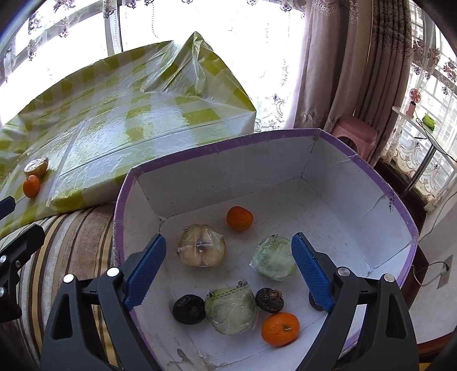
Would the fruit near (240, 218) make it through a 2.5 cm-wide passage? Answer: nope
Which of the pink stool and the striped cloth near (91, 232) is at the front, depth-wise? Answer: the striped cloth
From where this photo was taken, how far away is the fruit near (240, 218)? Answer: 24.3 cm
